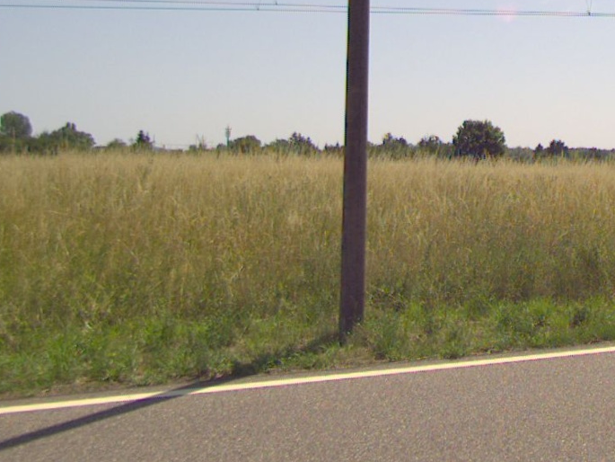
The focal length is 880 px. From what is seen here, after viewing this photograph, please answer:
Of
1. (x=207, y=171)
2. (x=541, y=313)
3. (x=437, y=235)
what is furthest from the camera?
(x=207, y=171)

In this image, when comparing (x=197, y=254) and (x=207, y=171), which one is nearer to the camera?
(x=197, y=254)

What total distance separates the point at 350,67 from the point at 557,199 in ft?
20.4

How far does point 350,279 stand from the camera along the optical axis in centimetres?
737

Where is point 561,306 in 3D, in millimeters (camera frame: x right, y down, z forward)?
(2370, 683, 8042)

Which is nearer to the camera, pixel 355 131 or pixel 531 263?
pixel 355 131

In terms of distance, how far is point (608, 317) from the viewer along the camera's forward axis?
7620 mm

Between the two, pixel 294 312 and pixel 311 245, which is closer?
pixel 294 312

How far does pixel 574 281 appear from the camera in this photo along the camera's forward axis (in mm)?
9070

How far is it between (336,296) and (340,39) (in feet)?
8.17

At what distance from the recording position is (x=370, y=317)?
276 inches

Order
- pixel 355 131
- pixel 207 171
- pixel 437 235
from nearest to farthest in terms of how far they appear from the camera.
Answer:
pixel 355 131 < pixel 437 235 < pixel 207 171

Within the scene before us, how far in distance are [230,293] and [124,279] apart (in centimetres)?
101

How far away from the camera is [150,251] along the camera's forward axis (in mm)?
10137

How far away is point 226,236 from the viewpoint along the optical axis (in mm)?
9957

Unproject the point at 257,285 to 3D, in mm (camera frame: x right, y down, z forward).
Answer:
(-438, 487, 8638)

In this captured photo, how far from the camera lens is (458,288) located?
8776 mm

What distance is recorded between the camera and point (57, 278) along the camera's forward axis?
8.10 metres

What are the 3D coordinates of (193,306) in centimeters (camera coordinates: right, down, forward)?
(-100, 65, 849)

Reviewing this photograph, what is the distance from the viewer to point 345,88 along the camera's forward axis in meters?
7.18

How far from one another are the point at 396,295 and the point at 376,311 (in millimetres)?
1595

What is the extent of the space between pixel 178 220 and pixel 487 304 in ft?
12.1

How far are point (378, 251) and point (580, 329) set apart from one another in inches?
98.2
